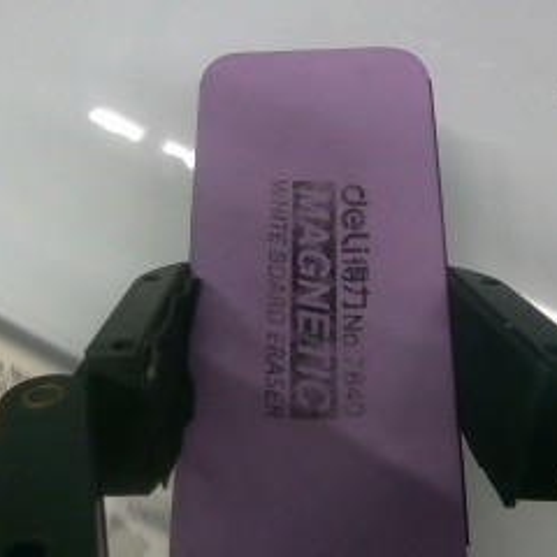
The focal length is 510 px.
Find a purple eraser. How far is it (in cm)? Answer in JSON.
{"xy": [321, 469], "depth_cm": 7.9}
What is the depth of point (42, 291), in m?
0.14
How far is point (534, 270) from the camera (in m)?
0.14
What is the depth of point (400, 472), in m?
0.08
